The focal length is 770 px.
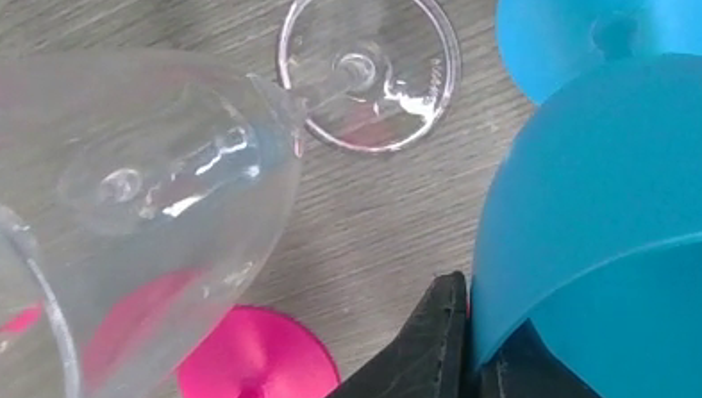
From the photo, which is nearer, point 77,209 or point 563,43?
point 77,209

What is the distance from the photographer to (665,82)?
0.393ft

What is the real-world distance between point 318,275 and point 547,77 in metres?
0.13

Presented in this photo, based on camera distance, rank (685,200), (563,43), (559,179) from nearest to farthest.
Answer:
(685,200) < (559,179) < (563,43)

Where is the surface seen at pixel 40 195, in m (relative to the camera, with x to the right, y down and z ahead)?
(-0.034, 0.000, 0.095)

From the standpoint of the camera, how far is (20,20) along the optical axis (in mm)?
326

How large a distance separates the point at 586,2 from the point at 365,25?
3.34 inches

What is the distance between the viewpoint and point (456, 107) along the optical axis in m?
0.28

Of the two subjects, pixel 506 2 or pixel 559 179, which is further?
pixel 506 2

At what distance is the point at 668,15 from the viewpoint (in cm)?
22.5

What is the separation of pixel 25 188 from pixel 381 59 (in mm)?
204

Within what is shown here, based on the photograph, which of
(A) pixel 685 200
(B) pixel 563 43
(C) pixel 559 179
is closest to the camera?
(A) pixel 685 200

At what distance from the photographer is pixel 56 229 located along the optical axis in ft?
0.31

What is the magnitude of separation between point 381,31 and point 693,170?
19.8 centimetres

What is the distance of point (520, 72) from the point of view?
25.4 cm

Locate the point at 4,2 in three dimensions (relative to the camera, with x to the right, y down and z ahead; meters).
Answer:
(-0.131, -0.076, 0.326)

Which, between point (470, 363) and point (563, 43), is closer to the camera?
point (470, 363)

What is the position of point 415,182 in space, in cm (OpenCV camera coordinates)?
(2.6, -0.6, 29.7)

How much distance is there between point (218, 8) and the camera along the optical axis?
29.9 centimetres

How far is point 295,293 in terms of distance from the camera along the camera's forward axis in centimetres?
32.9

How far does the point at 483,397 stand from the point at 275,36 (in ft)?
0.74

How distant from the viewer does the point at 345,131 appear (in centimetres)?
29.9

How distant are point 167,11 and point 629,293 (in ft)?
0.71
